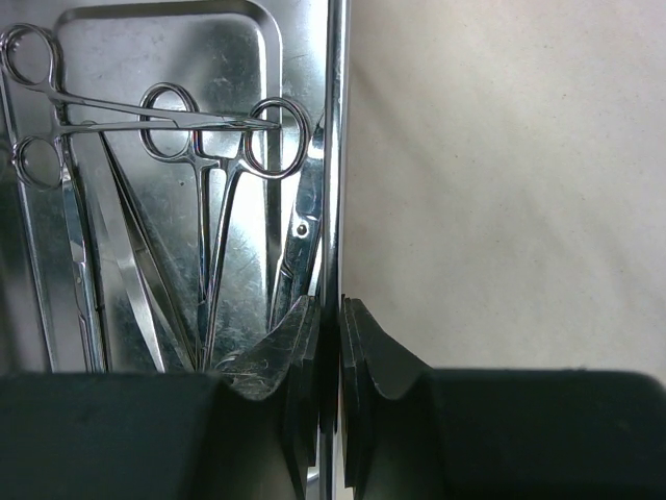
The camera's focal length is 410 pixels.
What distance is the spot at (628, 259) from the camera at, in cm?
Close to 14.8 cm.
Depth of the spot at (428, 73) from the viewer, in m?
Its depth is about 0.150 m.
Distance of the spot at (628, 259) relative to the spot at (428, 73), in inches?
Somewhere around 3.9 in.
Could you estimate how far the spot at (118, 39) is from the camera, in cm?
About 15.8 cm from the camera.
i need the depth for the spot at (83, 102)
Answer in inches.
6.5 in from the camera.
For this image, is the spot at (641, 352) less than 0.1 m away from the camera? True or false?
false
